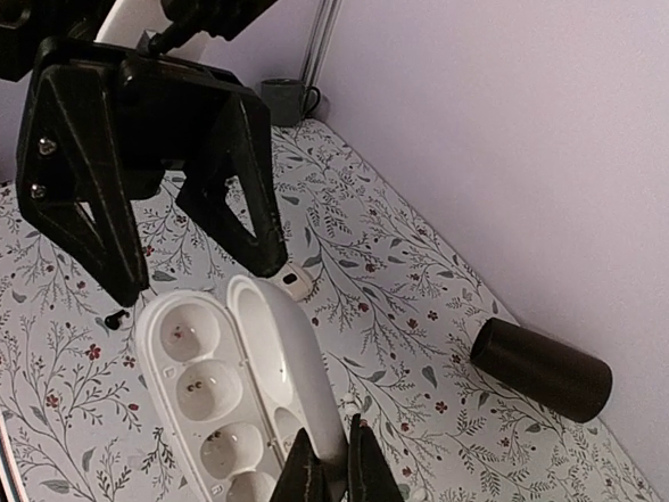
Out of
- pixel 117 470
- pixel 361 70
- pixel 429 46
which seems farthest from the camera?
pixel 361 70

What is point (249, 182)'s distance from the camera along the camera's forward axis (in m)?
0.155

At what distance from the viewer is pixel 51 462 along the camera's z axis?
0.280 metres

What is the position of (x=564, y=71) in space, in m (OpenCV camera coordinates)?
(0.310, -0.239, 0.419)

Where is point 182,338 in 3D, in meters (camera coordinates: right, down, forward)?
(-0.036, 0.021, 0.085)

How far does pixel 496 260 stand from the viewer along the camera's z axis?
23.66 inches

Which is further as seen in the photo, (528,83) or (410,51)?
(410,51)

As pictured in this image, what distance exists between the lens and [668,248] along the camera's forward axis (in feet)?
1.222

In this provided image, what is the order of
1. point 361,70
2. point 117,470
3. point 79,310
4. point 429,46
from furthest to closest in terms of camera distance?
point 361,70
point 429,46
point 79,310
point 117,470

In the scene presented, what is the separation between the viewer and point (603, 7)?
0.341 meters

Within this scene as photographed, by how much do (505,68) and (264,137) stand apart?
18.87 inches

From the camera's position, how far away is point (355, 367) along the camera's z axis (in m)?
0.463

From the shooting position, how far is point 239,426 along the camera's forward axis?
89mm

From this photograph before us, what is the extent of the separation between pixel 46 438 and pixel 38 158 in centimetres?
35.2

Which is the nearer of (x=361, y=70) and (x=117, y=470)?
(x=117, y=470)

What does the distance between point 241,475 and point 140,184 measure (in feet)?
0.446

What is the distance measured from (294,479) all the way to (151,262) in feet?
1.546

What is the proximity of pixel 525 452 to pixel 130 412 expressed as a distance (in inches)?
19.32

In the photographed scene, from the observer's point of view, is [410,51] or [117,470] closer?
[117,470]

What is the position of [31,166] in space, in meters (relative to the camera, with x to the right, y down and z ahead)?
(-0.109, -0.030, 0.107)

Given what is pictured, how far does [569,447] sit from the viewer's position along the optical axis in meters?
0.451

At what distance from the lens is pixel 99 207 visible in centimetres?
9.8

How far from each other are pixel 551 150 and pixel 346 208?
34.4cm
